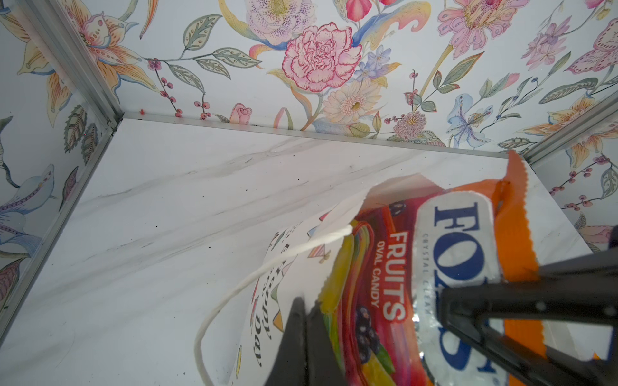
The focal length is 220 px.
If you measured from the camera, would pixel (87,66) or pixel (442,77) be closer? Pixel (87,66)
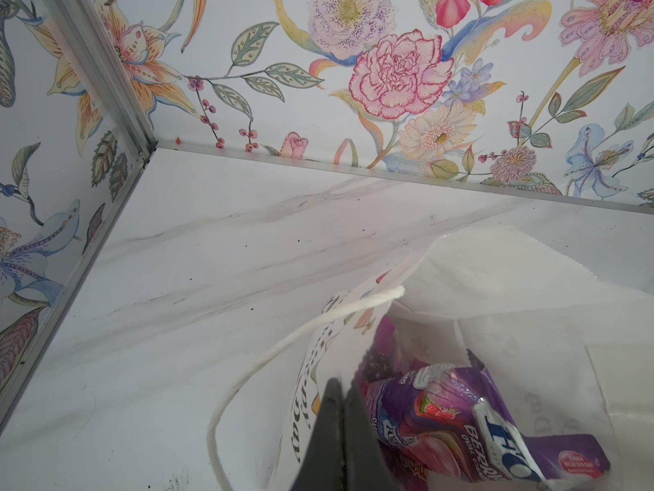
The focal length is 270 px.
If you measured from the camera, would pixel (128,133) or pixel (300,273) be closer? Pixel (300,273)
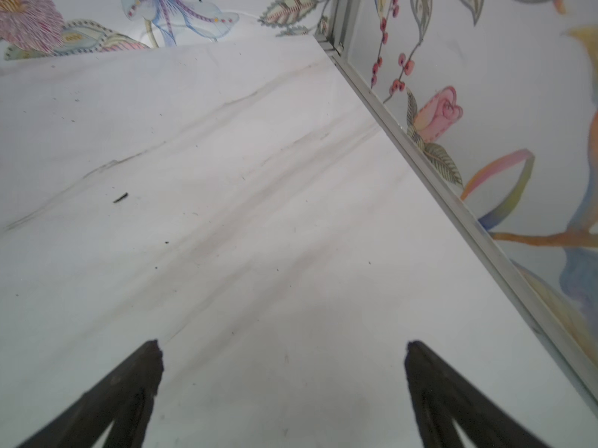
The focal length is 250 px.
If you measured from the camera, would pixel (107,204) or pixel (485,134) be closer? Pixel (107,204)
